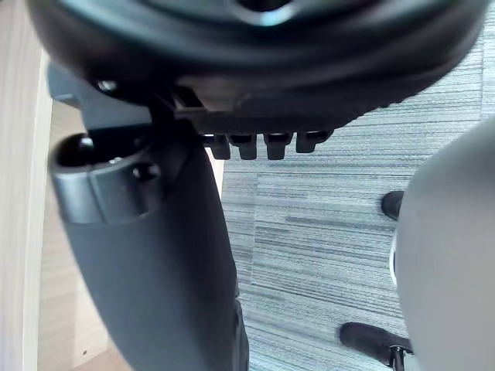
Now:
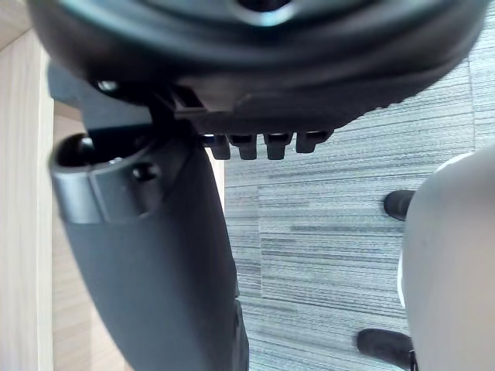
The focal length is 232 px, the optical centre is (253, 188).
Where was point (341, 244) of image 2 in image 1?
[334, 239]
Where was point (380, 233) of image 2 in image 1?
[374, 231]
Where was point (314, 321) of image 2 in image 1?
[300, 310]
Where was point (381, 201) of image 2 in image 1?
[379, 200]
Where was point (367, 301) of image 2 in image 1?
[354, 295]
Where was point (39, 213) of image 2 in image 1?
[33, 177]
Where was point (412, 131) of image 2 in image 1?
[418, 132]
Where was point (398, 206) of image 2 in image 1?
[395, 207]
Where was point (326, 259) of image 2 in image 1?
[318, 252]
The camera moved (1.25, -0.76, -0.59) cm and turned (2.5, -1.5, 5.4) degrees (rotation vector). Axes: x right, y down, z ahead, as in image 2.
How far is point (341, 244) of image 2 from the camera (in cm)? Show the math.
In image 1: (334, 239)
Lens distortion: small
With the camera's turn undone = (334, 239) rotated by (-2.5, 1.5, -5.4) degrees = (347, 242)
Disparity in x = 347 - 341 = 6 px, too small to triangulate
Depth ≈ 57.3 cm
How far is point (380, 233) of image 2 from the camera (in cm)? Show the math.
In image 1: (374, 231)
Lens distortion: small
With the camera's turn undone = (374, 231) rotated by (-2.5, 1.5, -5.4) degrees = (387, 230)
Disparity in x = 387 - 380 = 7 px, too small to triangulate
Depth ≈ 53.9 cm
